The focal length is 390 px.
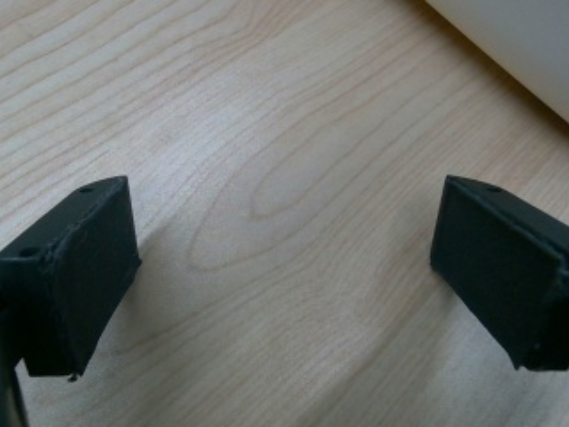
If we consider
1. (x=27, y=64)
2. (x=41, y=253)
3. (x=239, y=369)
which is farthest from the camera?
(x=27, y=64)

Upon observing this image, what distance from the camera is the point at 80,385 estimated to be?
90 millimetres

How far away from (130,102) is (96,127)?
0.045ft

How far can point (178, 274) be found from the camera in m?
0.103

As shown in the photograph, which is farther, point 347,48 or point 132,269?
point 347,48

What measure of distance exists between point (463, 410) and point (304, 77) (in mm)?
108

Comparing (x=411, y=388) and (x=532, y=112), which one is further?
(x=532, y=112)

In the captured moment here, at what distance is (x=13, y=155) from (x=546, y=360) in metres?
0.142

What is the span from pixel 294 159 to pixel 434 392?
7.4 cm

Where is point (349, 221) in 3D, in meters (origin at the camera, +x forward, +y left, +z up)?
(0.114, -0.019, -0.002)

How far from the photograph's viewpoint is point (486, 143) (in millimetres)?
130

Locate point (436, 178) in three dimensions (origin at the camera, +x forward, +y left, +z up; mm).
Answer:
(122, -47, 11)

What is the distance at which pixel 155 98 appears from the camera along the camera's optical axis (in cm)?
12.4

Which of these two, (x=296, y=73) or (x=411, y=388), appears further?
(x=296, y=73)

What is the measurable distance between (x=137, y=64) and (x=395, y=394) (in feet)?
0.417

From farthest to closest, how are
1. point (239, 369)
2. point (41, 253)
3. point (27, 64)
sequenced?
point (27, 64)
point (239, 369)
point (41, 253)

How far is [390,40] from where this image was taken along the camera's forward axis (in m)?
0.144

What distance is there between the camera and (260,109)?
0.126 meters

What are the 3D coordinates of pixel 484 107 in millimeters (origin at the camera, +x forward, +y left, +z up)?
(135, -68, 36)

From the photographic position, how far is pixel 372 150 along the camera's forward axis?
0.124m

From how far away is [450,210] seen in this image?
0.295 ft

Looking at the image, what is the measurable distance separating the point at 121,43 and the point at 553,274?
0.140 m

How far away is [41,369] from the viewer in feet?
0.221
